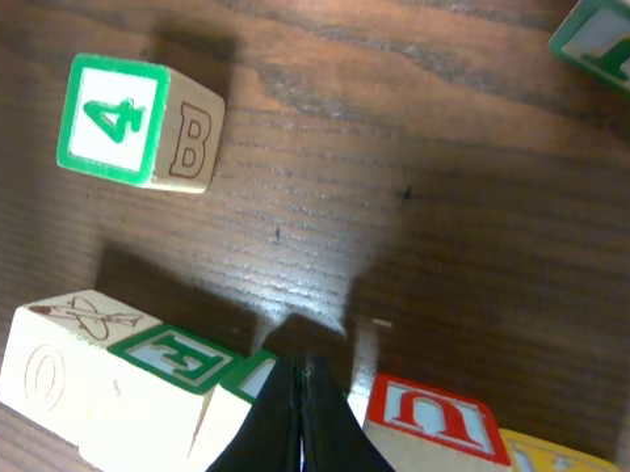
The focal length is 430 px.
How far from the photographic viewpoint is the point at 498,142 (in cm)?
10.9

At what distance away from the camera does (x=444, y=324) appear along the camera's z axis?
0.114 meters

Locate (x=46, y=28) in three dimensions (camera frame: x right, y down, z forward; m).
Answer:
(-0.093, -0.072, 0.141)

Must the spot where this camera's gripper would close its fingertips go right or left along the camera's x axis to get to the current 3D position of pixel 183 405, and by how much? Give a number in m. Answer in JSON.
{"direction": "left", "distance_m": 0.026}

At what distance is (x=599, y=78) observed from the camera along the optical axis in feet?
0.336

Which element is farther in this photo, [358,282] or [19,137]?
[19,137]

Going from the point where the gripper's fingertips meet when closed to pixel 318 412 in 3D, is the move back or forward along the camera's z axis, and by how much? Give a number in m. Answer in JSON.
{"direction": "back", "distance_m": 0.028}

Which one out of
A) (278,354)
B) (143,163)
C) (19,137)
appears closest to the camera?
(143,163)

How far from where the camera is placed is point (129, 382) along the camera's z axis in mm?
103

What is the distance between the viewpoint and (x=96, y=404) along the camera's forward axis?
10.6 centimetres

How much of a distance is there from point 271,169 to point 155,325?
59mm

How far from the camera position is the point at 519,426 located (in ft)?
0.363

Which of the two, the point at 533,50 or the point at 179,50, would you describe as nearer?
the point at 533,50

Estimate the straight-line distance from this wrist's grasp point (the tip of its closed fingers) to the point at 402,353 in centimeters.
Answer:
3.6

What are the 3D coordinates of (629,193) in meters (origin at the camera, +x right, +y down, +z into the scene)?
(0.074, -0.010, 0.103)

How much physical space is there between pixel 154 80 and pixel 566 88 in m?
0.099

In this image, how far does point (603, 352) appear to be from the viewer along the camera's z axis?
106 mm

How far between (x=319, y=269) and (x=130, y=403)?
0.060 metres

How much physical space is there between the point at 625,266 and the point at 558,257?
0.014 m

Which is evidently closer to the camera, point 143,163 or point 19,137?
point 143,163

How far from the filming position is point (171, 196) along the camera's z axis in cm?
13.2

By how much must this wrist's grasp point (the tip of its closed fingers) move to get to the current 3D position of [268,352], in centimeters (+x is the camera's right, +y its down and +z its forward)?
(-0.9, 0.0, 3.1)

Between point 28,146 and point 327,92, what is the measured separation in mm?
109

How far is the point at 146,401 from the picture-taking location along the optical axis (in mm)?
102

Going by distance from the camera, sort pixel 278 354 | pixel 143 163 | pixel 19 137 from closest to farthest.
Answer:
pixel 143 163
pixel 278 354
pixel 19 137

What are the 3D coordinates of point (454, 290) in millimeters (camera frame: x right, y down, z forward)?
(36, 14, 113)

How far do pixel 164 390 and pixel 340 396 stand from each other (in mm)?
49
